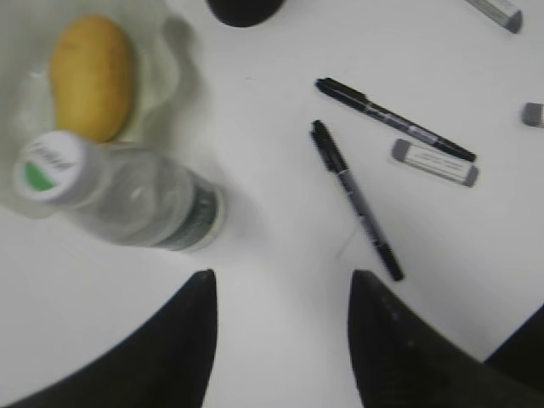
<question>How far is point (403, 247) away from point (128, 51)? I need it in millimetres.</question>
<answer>284 mm.</answer>
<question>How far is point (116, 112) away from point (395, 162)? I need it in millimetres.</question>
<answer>229 mm.</answer>
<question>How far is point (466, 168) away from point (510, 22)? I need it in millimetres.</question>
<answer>121 mm.</answer>
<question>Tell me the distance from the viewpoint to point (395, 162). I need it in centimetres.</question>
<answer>32.5 cm.</answer>
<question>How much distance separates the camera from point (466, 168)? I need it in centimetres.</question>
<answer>30.9 cm.</answer>
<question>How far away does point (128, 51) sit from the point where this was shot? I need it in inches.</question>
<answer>14.6 in.</answer>
